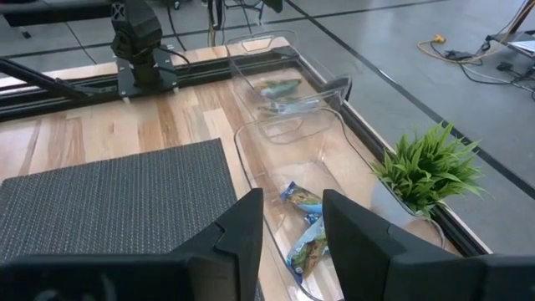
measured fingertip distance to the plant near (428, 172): 0.273 meters.
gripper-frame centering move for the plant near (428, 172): Right: 0.176 meters, down: 0.078 meters.
